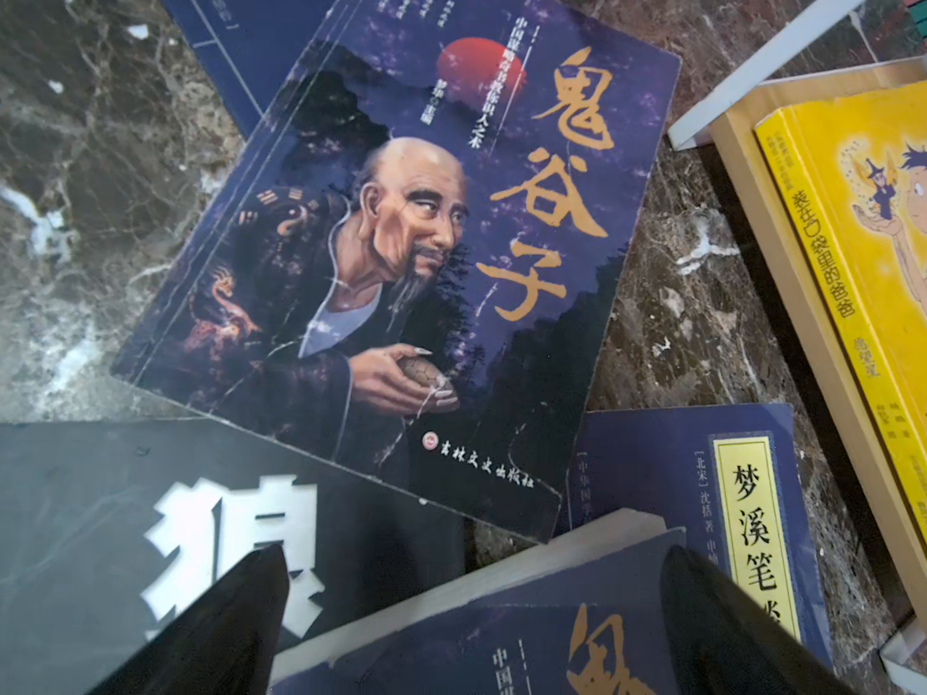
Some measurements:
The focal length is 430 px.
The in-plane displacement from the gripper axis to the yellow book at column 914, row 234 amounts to 8.9 inches right and 1.3 inches up.
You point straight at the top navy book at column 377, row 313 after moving 1.2 inches left and 1.0 inches up.
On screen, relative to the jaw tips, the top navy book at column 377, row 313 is higher.
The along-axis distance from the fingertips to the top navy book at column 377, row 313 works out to 2.9 inches.
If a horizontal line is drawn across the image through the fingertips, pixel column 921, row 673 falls below it.
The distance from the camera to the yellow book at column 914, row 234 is 8.4 inches.
